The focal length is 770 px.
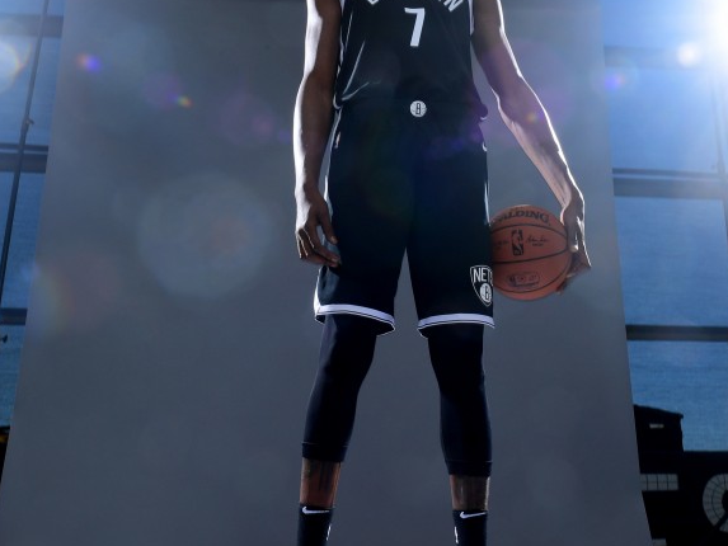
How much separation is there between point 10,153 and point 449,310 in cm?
346

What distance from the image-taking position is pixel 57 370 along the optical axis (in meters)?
2.57

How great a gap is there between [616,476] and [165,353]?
60.7 inches

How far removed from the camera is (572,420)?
2.59 m

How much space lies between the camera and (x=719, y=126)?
3.85 metres

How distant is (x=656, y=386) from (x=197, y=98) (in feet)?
9.16

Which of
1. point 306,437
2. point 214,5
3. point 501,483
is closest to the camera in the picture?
point 306,437

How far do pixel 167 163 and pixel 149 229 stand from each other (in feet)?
0.86

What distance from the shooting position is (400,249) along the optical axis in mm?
1462

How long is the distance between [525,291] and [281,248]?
1.31 m

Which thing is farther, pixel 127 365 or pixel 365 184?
pixel 127 365

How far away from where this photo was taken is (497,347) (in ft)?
8.69

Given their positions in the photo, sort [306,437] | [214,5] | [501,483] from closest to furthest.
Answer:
[306,437], [501,483], [214,5]

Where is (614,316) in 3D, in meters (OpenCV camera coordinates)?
(0.89, 0.15, 2.72)

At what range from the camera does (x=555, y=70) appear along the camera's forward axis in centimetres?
296

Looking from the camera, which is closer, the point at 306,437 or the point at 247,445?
the point at 306,437

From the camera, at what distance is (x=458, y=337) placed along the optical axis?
1425 millimetres

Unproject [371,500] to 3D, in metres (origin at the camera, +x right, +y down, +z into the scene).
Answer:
(0.03, 0.71, 2.46)

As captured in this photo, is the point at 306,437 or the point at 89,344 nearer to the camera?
the point at 306,437

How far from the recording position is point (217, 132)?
2.85 m

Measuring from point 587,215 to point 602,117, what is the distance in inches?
16.5

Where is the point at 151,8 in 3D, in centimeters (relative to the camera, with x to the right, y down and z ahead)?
(-84, -105, 299)

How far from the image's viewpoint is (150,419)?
2.53m
